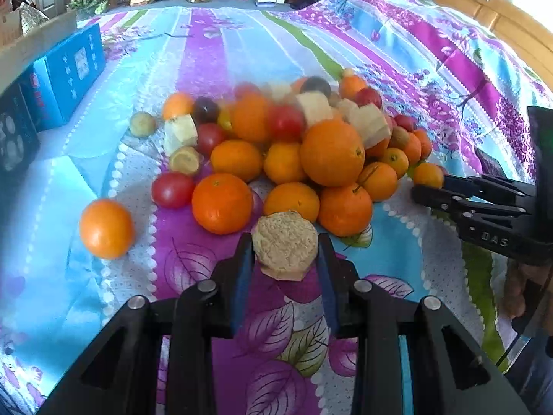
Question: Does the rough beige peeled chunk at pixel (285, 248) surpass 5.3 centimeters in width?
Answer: No.

